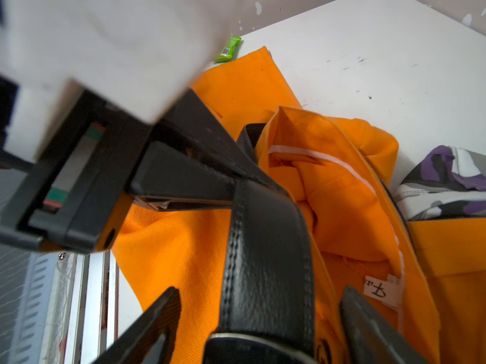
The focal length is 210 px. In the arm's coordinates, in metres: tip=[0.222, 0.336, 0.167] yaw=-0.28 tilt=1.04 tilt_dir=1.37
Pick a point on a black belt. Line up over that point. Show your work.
Black belt: pixel (266, 251)
Spot straight below the gripper: (261, 296)
Error right in the picture ≈ 0.006 m
Error up in the picture ≈ 0.012 m
Picture right, in the arm's axes = (cos(yaw), sin(yaw)) = (cos(-0.28), sin(-0.28)) = (0.961, -0.276)
Picture up, in the arm's axes = (-sin(yaw), cos(yaw)) = (0.276, 0.961)
Move = error right × picture right + error up × picture up = 0.006 × (0.961, -0.276) + 0.012 × (0.276, 0.961) = (0.009, 0.010) m
Target = tip + move = (0.222, 0.336) + (0.009, 0.010) = (0.231, 0.346) m
Distance to move = √(0.009² + 0.010²) = 0.013 m
Already lined up (within 0.02 m)? 0.013 < 0.02, so yes
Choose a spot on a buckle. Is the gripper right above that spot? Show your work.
Buckle: pixel (254, 349)
Spot straight below the gripper: (261, 296)
Error right in the picture ≈ 0.001 m
Error up in the picture ≈ -0.015 m
Picture right, in the arm's axes = (cos(yaw), sin(yaw)) = (cos(-0.28), sin(-0.28)) = (0.961, -0.276)
Picture up, in the arm's axes = (-sin(yaw), cos(yaw)) = (0.276, 0.961)
Move = error right × picture right + error up × picture up = 0.001 × (0.961, -0.276) + (-0.015) × (0.276, 0.961) = (-0.003, -0.015) m
Target = tip + move = (0.222, 0.336) + (-0.003, -0.015) = (0.219, 0.321) m
Distance to move = √((-0.003)² + (-0.015)²) = 0.015 m
Lined up (within 0.02 m)? 0.015 < 0.02, so yes
